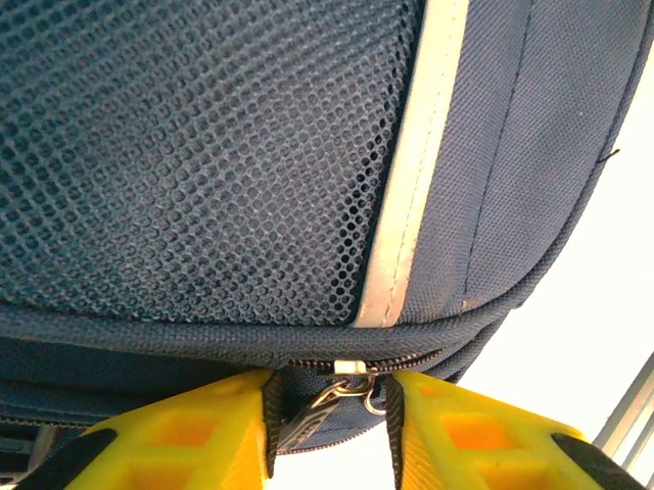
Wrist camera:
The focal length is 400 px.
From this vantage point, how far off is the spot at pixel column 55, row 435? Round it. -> 3 inches.
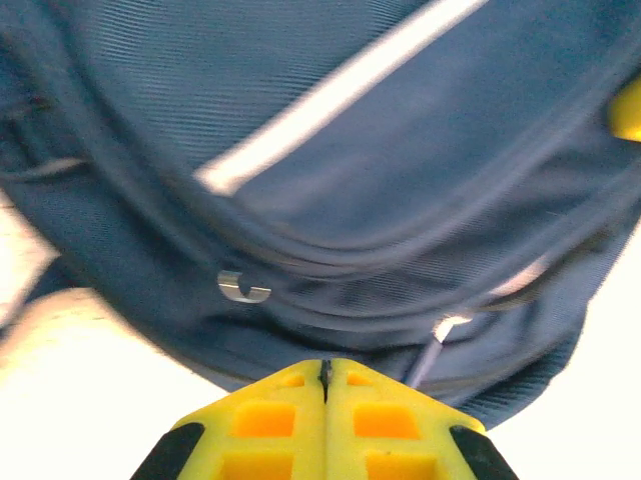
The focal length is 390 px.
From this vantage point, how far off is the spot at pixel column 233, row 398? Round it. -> 3 inches.
